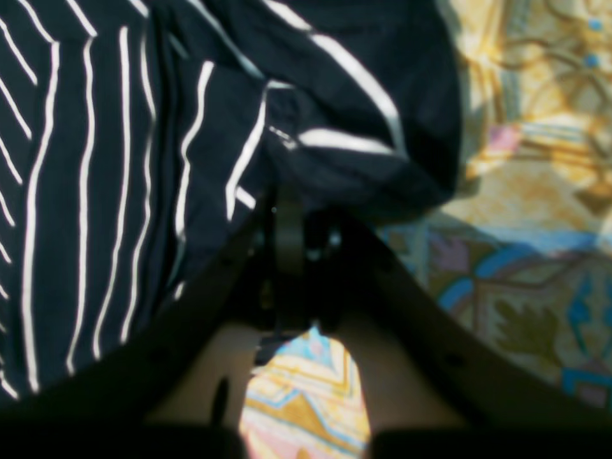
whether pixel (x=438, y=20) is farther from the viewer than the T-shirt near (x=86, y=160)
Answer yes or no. no
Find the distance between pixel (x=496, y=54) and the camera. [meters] 0.098 m
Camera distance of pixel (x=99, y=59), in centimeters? 15.7 cm
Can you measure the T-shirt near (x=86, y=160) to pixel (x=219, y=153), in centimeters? 8.4 cm
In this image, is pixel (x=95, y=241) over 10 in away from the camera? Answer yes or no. no
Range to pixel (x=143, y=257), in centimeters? 15.6 cm
